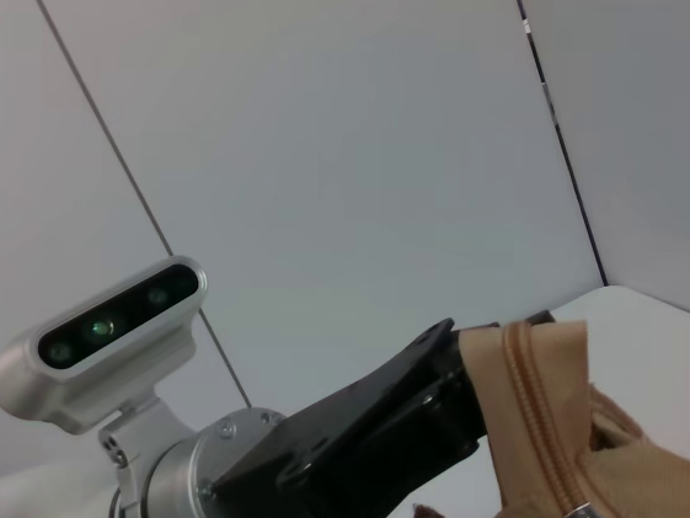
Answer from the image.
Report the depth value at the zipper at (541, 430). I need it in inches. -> around 7.3 inches
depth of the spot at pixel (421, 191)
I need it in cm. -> around 75.2 centimetres
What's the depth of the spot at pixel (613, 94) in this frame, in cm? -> around 67.6 centimetres
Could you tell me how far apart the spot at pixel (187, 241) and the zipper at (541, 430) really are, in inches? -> around 21.9 inches
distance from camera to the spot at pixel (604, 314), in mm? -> around 780 millimetres
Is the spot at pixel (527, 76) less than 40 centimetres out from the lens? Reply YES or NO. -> NO
